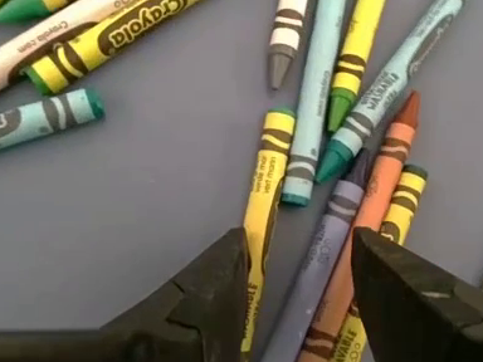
Prompt: In the gripper frame, what is the left/right and up/down move toward the lilac crayon near (313, 272), in meters?
Response: Approximately 0.005 m right and 0.009 m down.

Prompt: how far do the fingers have to go forward to get to the lilac crayon near (313, 272)
In meters, please.
Response: About 0.005 m, forward only.

